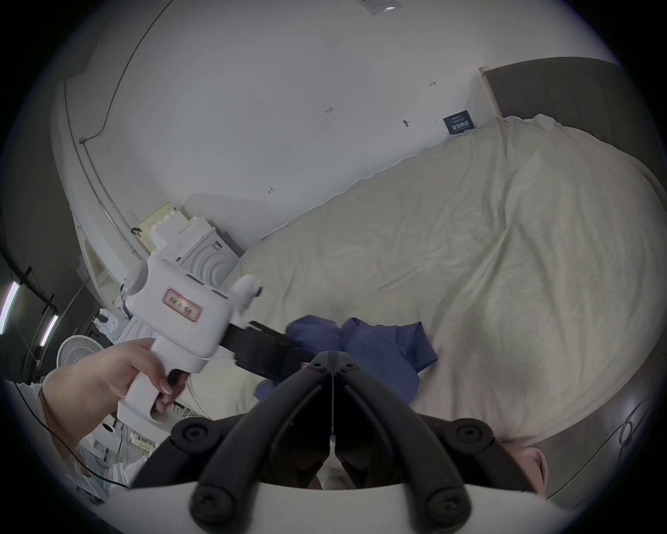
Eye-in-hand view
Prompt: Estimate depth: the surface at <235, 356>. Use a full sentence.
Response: The z-distance from the camera to the surface at <235, 356> is 0.161 m.

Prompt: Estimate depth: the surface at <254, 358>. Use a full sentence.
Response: The z-distance from the camera to the surface at <254, 358> is 0.167 m.

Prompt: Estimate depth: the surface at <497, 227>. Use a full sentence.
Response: The z-distance from the camera to the surface at <497, 227> is 0.276 m.

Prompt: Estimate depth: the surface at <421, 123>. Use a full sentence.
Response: The z-distance from the camera to the surface at <421, 123> is 0.855 m.

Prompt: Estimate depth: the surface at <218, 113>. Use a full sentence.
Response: The z-distance from the camera to the surface at <218, 113> is 0.934 m.

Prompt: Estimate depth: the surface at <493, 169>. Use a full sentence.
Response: The z-distance from the camera to the surface at <493, 169> is 0.373 m.

